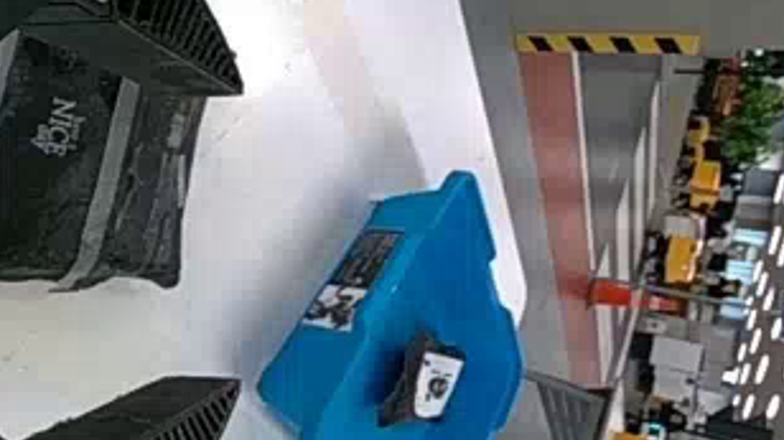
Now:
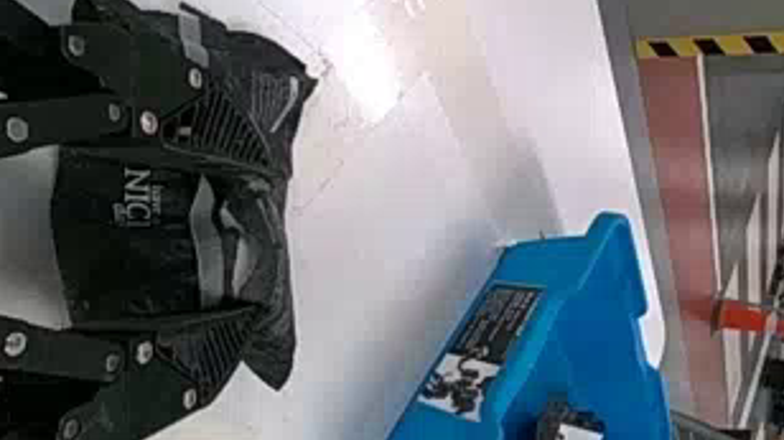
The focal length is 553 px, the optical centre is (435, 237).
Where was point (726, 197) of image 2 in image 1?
[598, 184]
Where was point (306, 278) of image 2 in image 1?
[206, 213]
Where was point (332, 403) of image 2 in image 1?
[229, 319]
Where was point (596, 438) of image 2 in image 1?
[457, 364]
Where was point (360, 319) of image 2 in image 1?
[252, 251]
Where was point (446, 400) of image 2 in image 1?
[326, 319]
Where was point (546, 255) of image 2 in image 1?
[409, 206]
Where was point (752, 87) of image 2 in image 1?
[620, 84]
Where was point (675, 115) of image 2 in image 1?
[553, 106]
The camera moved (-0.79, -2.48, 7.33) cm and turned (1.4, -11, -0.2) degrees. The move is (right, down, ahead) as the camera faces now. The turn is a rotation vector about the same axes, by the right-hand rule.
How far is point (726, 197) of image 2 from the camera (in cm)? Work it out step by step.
Same point in image 1: (598, 184)
Lens distortion: small
Corrected for the turn = (598, 184) rotated by (-1.4, 11, 0.2) degrees = (722, 195)
Parallax in x = 722 - 726 = -4 px, too small to triangulate
Depth by eye ≈ 433.8 cm
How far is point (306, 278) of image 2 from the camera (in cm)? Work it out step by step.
Same point in image 1: (206, 213)
Lens distortion: small
Corrected for the turn = (206, 213) rotated by (-1.4, 11, 0.2) degrees = (323, 227)
Parallax in y = 227 - 278 = -51 px
Pixels from centre = 227 - 237 = -10 px
Depth = (focal length * move down - pixels from centre * move ahead) / parallax = (553 * (-2.48) - (-10) * 7.33) / (-51) = (-1371.44 - (-73.3)) / (-51) = -1298.14 / (-51) = 25.5 cm
